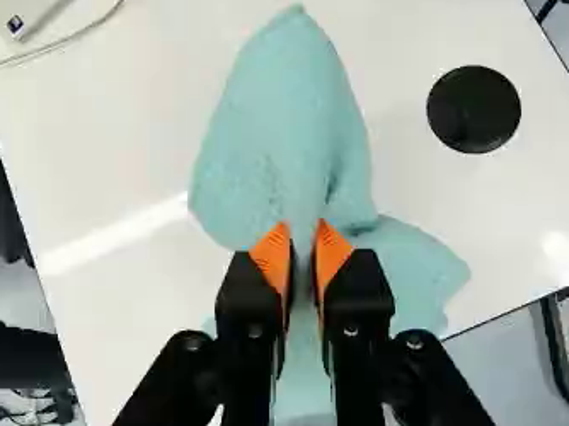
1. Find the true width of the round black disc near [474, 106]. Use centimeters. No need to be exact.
Approximately 9 cm
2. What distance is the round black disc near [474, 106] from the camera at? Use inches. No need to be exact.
Approximately 16 in
